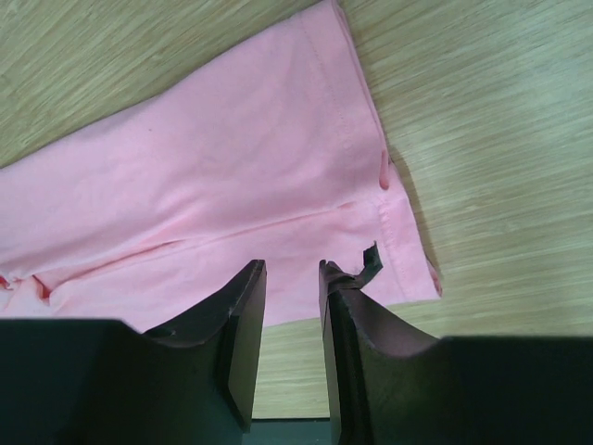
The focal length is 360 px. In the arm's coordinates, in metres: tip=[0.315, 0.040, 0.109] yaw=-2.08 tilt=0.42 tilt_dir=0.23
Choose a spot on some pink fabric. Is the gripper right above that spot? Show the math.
Pink fabric: pixel (258, 159)
Going straight down, the gripper lands at: (336, 173)
Offset right in the image ≈ -0.052 m
Offset up in the image ≈ 0.002 m
Image right, in the arm's axes = (cos(yaw), sin(yaw)) = (cos(-2.08), sin(-2.08)) = (-0.487, -0.873)
Image up, in the arm's axes = (-sin(yaw), cos(yaw)) = (0.873, -0.487)
Move = offset right × image right + offset up × image up = -0.052 × (-0.487, -0.873) + 0.002 × (0.873, -0.487) = (0.027, 0.044) m
New position = tip + move = (0.315, 0.040) + (0.027, 0.044) = (0.342, 0.084) m
Distance to move = √(0.027² + 0.044²) = 0.052 m
Lined up (within 0.02 m)? 0.052 ≥ 0.02, so no
